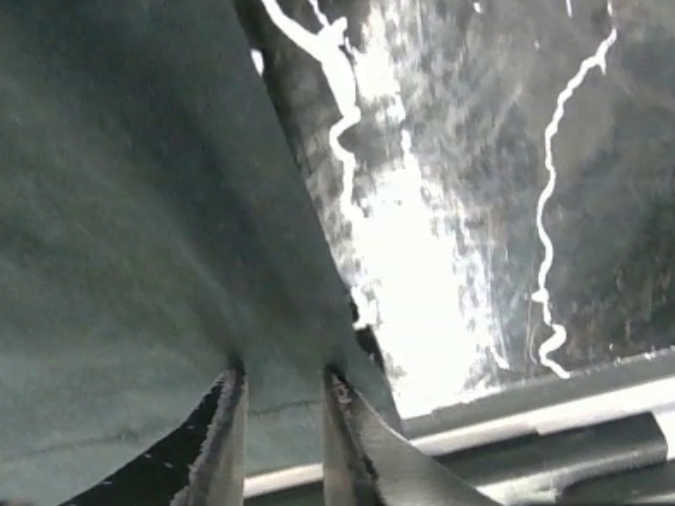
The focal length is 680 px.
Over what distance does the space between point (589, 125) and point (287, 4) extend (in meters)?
0.057

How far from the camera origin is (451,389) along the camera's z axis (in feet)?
0.550

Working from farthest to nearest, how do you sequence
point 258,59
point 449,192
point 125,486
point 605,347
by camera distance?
point 605,347, point 449,192, point 258,59, point 125,486

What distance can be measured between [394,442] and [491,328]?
0.059 m

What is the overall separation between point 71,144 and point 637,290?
0.121m

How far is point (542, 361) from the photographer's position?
0.542 ft

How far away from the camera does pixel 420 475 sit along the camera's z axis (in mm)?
90

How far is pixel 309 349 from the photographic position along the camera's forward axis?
15.2 centimetres

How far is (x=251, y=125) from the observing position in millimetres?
113

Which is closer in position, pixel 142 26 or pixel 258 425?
pixel 142 26

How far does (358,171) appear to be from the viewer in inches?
4.83

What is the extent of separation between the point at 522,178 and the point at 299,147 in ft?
0.138

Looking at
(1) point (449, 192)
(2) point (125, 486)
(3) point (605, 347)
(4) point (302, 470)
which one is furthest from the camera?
(4) point (302, 470)

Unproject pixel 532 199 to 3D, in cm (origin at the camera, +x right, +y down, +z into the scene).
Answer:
(3.7, -1.0, 13.2)

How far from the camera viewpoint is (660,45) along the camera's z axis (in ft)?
0.376

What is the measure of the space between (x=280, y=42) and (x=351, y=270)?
0.049 m

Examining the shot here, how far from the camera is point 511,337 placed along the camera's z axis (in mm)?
158

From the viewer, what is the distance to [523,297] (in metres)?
0.149

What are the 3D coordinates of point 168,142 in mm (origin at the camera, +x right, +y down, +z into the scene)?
(-29, -19, 114)

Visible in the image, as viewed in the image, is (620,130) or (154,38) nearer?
(154,38)

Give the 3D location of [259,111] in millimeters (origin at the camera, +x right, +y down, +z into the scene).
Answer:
(-13, -23, 112)

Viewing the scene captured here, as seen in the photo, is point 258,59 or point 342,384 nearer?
point 258,59

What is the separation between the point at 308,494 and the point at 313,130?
130mm
